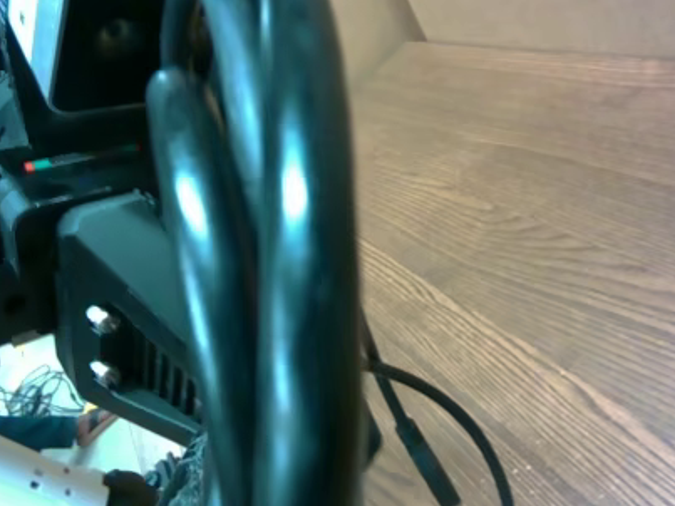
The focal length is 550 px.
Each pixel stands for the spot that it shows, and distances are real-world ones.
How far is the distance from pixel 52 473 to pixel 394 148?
2.127ft

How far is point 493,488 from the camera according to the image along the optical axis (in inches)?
18.22

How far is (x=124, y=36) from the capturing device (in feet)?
0.343

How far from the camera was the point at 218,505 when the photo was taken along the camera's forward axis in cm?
6.2

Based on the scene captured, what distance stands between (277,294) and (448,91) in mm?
885

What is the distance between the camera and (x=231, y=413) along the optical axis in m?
0.059

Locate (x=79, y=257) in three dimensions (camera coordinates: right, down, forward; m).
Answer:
(-0.058, 0.001, 0.116)

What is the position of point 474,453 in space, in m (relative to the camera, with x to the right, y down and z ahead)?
(0.118, 0.175, 0.490)

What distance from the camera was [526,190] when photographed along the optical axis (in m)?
0.664

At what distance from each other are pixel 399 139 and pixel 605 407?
1.702 feet

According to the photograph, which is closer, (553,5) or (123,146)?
(123,146)

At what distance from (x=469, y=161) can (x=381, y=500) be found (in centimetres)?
44.5

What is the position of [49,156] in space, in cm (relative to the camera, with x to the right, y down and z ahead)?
(-7.1, -2.4, 12.6)

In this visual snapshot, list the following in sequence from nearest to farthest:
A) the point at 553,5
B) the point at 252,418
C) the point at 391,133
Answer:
1. the point at 252,418
2. the point at 553,5
3. the point at 391,133

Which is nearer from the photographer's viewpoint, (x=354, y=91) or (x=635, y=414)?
(x=635, y=414)

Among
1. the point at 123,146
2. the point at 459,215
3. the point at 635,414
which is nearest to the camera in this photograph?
the point at 123,146

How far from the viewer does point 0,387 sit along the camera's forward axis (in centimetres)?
287.0

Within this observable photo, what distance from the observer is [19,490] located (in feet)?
1.246

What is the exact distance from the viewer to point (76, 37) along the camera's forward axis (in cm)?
10.2

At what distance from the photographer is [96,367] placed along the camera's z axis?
0.134 metres

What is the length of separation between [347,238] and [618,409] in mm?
473

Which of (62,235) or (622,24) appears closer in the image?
(62,235)

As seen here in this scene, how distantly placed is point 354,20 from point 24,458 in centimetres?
90.2
